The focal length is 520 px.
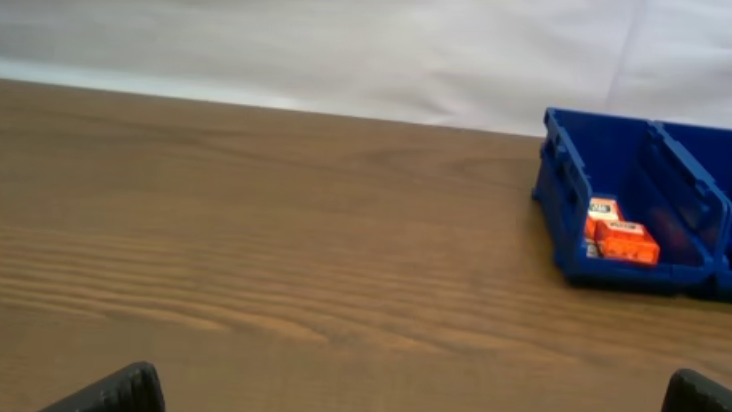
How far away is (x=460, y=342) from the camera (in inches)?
12.80

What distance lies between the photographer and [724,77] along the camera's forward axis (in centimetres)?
54.6

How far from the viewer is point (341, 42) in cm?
57.9

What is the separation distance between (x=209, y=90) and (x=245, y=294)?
13.95 inches

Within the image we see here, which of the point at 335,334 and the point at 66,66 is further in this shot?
the point at 66,66

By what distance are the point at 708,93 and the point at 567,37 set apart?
0.585 feet

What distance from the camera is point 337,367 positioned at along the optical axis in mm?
305

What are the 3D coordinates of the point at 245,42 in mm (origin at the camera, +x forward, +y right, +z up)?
(594, -134, 184)

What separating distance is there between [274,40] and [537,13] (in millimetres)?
287

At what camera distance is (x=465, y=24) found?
551 millimetres

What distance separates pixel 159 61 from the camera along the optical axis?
618 mm

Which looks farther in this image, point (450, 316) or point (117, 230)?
point (117, 230)

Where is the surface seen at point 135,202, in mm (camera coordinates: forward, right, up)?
(438, -188, 3)

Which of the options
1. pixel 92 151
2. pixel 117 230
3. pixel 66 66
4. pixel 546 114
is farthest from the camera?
pixel 66 66

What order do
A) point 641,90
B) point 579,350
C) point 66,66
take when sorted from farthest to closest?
point 66,66
point 641,90
point 579,350

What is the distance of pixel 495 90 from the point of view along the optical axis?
0.584m

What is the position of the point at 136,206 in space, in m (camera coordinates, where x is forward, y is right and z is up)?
(0.435, -0.185, 0.000)

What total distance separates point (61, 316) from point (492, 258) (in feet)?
0.968

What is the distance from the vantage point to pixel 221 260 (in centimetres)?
38.3

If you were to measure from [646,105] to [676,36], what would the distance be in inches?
3.10

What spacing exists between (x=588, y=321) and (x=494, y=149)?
26.1cm

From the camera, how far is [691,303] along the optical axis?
366 mm

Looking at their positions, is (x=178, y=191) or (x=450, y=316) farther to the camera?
(x=178, y=191)
